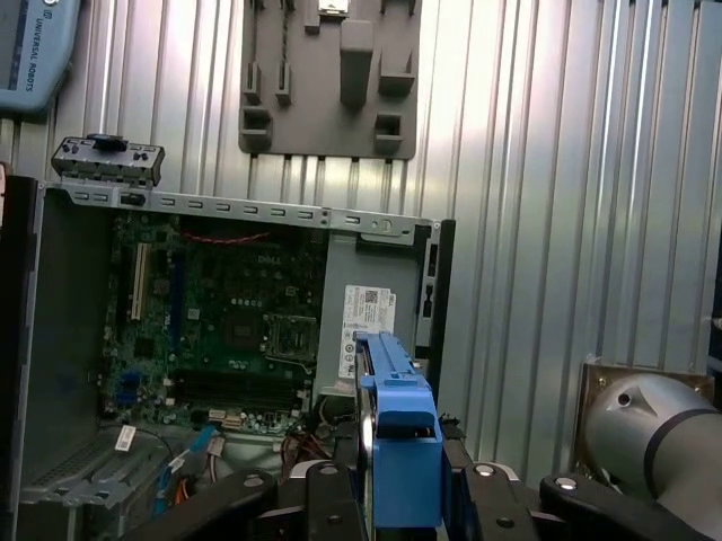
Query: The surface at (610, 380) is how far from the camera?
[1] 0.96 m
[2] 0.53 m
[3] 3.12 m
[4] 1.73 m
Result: 2
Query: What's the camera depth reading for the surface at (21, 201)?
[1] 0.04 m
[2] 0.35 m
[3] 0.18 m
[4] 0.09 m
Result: 2
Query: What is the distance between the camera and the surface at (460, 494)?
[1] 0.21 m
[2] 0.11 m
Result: 2
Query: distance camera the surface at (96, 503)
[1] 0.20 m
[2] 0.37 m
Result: 2
